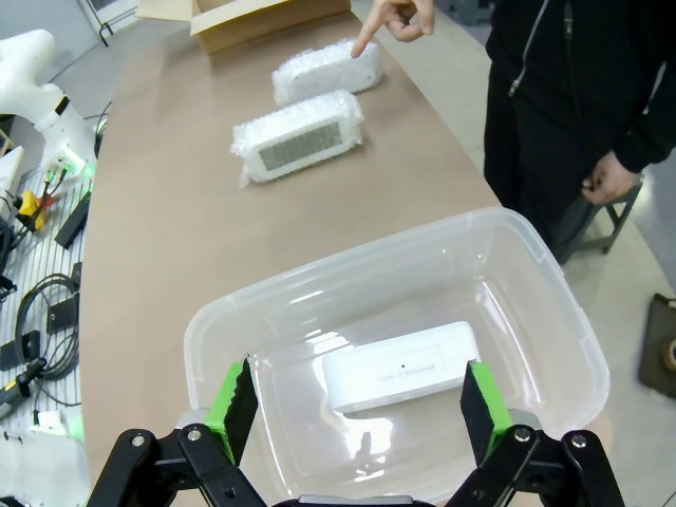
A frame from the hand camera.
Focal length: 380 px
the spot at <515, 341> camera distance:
14.3 in
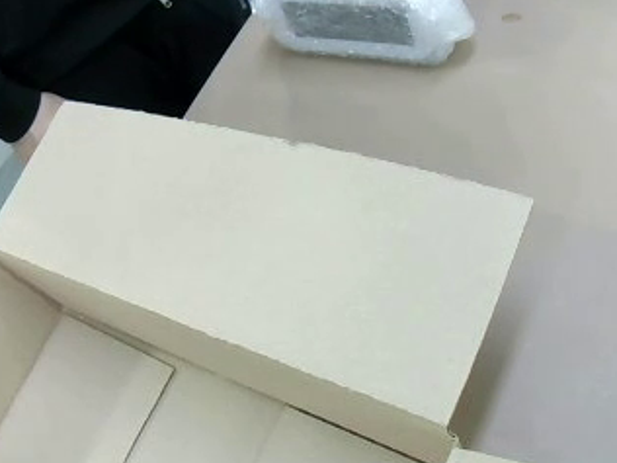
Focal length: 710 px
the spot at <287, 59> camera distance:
23.9 in
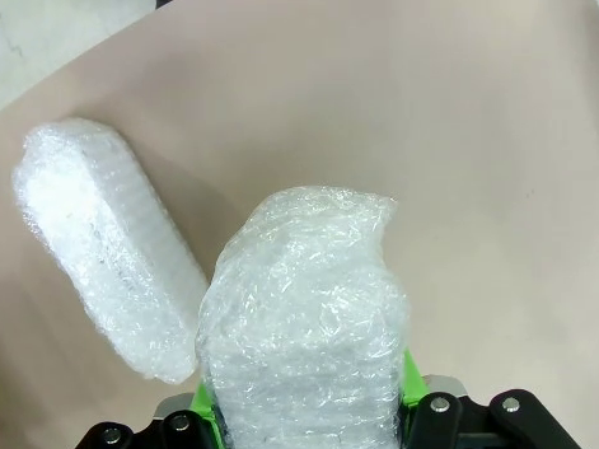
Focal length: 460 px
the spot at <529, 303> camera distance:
13.0 in
